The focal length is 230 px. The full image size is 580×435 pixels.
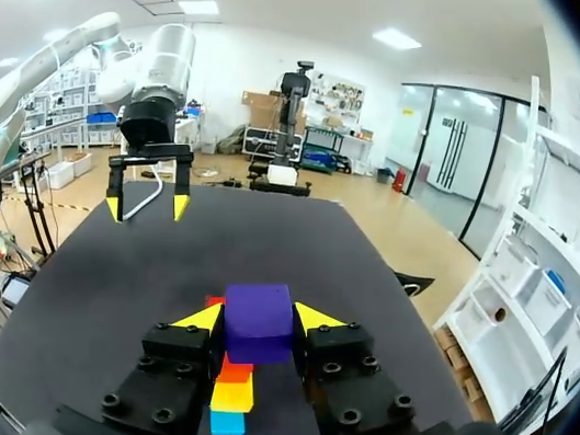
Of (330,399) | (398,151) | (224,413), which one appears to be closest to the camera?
(330,399)

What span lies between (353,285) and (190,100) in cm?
440.1

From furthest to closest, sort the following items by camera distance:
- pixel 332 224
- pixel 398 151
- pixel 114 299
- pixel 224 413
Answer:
pixel 398 151
pixel 332 224
pixel 114 299
pixel 224 413

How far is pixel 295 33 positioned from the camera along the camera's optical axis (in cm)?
340.1

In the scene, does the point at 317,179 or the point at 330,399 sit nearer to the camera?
the point at 330,399

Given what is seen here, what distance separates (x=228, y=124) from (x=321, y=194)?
229.7 centimetres

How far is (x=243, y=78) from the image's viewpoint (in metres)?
3.688

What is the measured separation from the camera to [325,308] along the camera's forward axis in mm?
337

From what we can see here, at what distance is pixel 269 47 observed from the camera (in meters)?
3.482

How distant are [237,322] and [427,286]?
0.972 meters

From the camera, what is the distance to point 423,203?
386.2cm

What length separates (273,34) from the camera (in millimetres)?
3359

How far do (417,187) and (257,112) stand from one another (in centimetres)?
334.8

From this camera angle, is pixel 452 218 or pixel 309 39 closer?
pixel 452 218

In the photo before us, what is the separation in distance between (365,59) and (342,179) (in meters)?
2.653

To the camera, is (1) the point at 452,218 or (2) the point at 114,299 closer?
(2) the point at 114,299

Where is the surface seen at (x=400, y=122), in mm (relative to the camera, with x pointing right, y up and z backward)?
(2472, 2077, -4369)

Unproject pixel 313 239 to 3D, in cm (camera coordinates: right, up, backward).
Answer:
(5.1, -4.8, -50.8)

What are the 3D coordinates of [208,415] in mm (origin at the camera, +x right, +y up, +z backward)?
(-74, -199, -156)

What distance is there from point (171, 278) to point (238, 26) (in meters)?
4.707

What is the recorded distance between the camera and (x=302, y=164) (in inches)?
159.15

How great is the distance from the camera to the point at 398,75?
394.9cm

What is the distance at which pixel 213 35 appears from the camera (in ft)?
10.346
